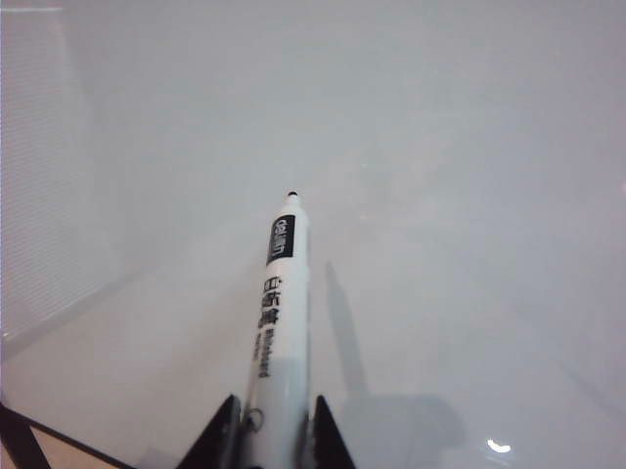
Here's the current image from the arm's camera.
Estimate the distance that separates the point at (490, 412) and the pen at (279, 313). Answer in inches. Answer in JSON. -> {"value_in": 9.5}
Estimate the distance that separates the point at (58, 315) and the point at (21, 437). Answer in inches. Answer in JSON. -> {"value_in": 15.4}
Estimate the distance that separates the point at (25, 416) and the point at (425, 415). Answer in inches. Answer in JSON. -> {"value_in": 26.9}
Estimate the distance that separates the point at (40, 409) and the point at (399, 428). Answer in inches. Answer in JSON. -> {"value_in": 23.2}
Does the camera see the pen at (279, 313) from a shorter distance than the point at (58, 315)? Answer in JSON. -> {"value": true}
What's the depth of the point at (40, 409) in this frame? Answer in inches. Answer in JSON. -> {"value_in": 26.0}
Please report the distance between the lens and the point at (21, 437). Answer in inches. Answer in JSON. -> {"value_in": 30.1}
